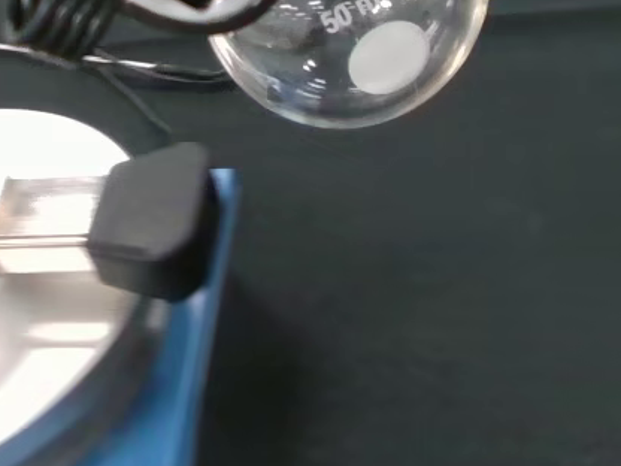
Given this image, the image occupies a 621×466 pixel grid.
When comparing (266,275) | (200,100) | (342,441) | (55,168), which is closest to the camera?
(55,168)

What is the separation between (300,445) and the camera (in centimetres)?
32.2

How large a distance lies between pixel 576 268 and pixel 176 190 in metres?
0.186

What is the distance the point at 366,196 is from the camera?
1.301ft

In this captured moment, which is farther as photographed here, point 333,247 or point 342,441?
point 333,247

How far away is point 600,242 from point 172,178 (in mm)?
197

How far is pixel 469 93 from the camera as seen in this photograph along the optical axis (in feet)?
1.418

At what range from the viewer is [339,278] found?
36.9 centimetres

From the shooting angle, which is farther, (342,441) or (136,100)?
(136,100)

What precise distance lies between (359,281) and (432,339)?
4.0cm

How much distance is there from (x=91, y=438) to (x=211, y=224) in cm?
6.9

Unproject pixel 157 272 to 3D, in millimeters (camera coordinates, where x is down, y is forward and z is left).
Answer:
(10, 223, 38)

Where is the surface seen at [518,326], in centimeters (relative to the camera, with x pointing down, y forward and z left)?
(3.5, 34.4, -7.7)

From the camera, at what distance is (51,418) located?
23.2 cm

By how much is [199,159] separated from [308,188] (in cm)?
16.7

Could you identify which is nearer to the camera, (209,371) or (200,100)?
(209,371)

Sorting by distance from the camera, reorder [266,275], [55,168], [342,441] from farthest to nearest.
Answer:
[266,275]
[342,441]
[55,168]

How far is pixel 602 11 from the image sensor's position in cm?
45.9

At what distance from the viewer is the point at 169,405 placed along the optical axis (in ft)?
0.868

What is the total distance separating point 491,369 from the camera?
1.095ft

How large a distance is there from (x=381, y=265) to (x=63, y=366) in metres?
0.165

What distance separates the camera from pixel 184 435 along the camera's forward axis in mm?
262

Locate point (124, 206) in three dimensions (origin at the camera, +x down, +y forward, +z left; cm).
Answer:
(-0.7, 23.5, 4.8)
